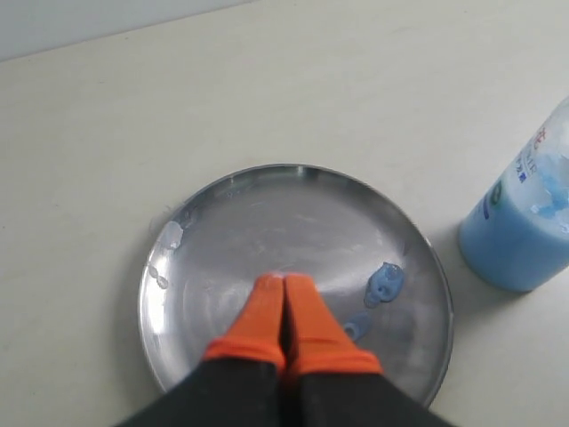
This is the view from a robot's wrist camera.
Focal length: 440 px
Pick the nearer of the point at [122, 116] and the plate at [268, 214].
plate at [268, 214]
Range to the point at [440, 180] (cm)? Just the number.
45.5
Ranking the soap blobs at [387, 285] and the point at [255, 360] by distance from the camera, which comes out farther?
soap blobs at [387, 285]
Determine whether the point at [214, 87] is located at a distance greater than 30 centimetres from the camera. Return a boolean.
true
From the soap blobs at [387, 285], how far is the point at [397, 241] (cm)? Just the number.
4.6
